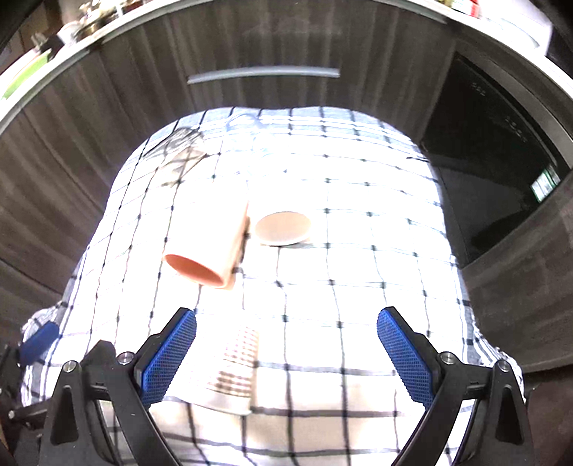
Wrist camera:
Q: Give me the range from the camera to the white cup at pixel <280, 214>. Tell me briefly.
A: Somewhere near 23.1 cm.
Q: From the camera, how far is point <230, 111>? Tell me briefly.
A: Approximately 44.8 cm.
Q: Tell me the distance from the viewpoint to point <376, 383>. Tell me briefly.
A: 19.5 cm or so.
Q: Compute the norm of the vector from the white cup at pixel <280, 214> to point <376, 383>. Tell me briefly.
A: Estimated: 20.9 cm.
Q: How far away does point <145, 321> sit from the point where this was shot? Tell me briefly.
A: Close to 23.2 cm.
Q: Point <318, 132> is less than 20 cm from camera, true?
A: no
